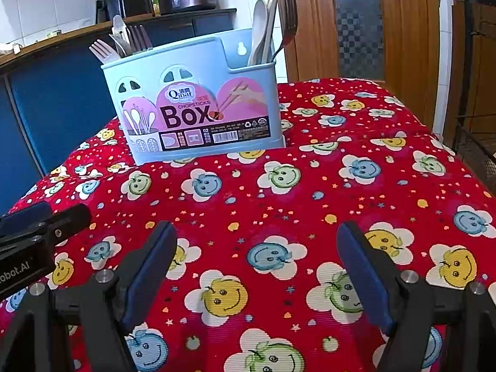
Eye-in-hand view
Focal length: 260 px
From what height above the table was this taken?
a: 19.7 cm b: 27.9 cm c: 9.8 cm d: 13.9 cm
d
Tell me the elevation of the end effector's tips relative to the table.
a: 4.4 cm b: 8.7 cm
a
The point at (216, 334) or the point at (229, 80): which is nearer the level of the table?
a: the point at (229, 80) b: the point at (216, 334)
b
